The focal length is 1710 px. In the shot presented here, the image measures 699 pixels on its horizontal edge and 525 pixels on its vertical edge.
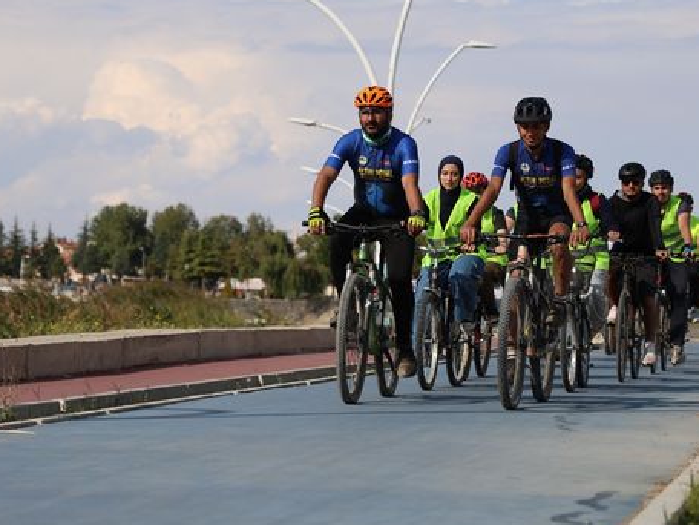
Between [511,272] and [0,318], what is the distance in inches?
339

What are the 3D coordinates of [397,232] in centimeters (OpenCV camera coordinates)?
(34, -21, 1208)

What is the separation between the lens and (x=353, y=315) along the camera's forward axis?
38.6 ft

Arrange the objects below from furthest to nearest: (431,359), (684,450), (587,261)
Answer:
(587,261) > (431,359) > (684,450)

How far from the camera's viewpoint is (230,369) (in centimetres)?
1758

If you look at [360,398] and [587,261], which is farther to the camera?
[587,261]

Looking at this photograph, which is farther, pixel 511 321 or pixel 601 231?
pixel 601 231

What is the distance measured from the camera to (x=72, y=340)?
53.2 feet

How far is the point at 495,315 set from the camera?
15.2m

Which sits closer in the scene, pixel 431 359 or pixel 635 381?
pixel 431 359

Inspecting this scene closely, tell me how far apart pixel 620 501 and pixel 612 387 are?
8186 millimetres

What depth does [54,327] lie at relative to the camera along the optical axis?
20074 millimetres

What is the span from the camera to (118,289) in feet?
88.4

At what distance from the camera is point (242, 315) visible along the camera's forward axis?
2894 cm

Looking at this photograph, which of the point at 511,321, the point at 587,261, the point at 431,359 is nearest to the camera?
the point at 511,321

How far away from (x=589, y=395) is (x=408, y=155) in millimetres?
3012

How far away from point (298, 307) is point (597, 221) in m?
33.6

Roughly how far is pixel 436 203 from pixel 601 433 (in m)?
5.26

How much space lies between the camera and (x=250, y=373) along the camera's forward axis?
16220mm

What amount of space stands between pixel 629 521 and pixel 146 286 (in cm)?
2080

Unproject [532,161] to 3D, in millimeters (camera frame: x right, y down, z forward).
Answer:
(1367, -749, 12746)

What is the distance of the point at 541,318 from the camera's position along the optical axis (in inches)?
490

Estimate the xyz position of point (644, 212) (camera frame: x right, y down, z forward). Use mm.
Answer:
(2932, -495, 16955)
